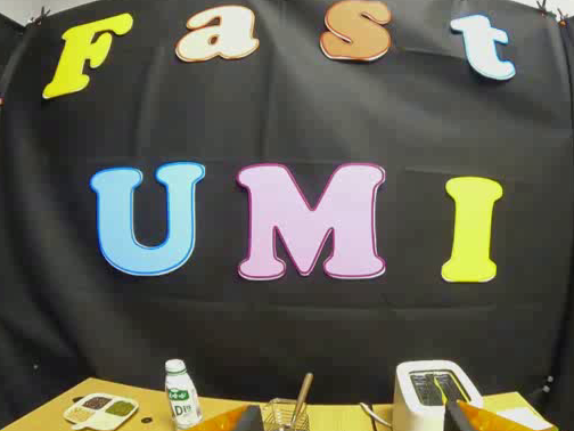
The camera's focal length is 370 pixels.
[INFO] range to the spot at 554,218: 35.1 inches
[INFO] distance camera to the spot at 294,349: 36.0 inches
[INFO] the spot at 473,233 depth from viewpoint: 35.6 inches
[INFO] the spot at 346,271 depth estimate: 36.2 inches
